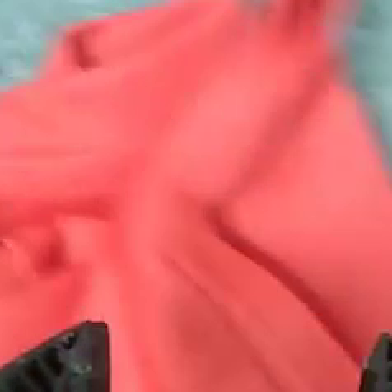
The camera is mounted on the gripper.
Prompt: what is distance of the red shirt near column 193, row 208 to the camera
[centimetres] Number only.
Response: 18.6

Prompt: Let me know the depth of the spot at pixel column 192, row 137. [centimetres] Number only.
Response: 18.6

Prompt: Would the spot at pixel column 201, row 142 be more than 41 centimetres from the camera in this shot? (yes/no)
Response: no

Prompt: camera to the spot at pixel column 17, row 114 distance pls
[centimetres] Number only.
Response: 18.8

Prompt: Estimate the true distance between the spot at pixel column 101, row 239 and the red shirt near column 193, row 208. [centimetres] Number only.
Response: 2.5

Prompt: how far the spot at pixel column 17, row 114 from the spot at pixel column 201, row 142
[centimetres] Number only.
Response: 4.7

